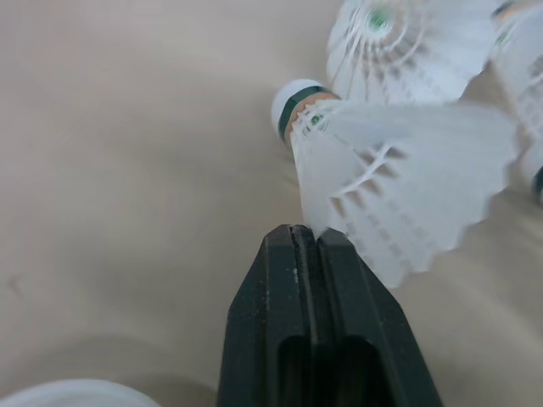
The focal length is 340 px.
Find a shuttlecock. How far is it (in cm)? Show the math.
Position in the image: (399, 51)
Edges: (327, 52), (489, 52)
Size in the image = 489 - 327 = 162 px
True size ≈ 7.0 cm
Depth = focal length * true size / size in the image = 340 * 7.0 / 162 = 14.7 cm
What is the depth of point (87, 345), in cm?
9.2
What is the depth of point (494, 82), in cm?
15.5
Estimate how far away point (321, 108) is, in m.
0.121
